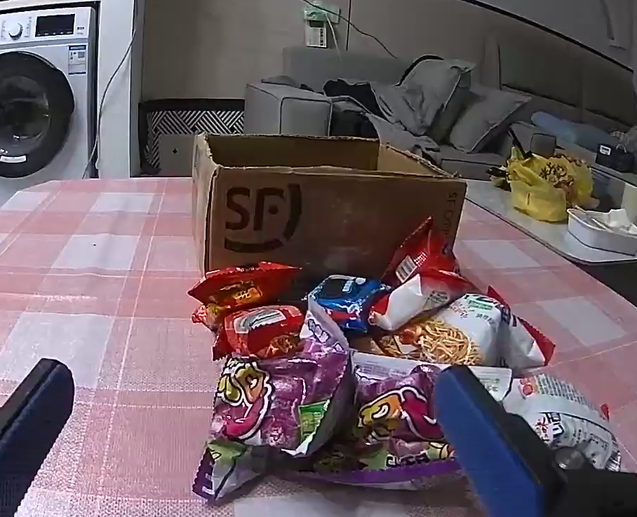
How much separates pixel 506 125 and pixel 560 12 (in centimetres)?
178.9

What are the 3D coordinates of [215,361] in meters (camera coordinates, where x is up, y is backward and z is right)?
(-0.082, -0.329, -0.080)

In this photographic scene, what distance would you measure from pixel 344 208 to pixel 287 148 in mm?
192

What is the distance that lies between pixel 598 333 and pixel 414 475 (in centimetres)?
36.3

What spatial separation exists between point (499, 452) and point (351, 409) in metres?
0.16

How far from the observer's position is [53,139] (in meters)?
1.67

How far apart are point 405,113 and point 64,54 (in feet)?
6.34

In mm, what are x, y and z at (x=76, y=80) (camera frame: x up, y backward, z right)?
(834, -1661, -1102)

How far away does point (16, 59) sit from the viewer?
1.45 m

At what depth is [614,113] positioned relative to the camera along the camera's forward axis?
3.82 m

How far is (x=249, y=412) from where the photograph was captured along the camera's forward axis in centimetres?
22.4

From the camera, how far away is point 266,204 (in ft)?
1.24

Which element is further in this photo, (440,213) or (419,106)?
(419,106)

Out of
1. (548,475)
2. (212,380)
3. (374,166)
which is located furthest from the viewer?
(374,166)

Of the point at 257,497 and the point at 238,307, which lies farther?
the point at 238,307

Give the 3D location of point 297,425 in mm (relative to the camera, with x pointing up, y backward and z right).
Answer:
(-88, -216, -9)

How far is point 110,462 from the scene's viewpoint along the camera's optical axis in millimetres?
221

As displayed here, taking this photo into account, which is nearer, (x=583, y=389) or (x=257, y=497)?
(x=257, y=497)

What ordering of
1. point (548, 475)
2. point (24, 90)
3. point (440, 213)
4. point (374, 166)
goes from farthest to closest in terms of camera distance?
point (24, 90)
point (374, 166)
point (440, 213)
point (548, 475)

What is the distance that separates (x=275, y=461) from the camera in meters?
0.24

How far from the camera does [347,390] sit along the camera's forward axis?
0.23 meters

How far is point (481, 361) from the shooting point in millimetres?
296

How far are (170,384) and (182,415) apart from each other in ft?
0.12
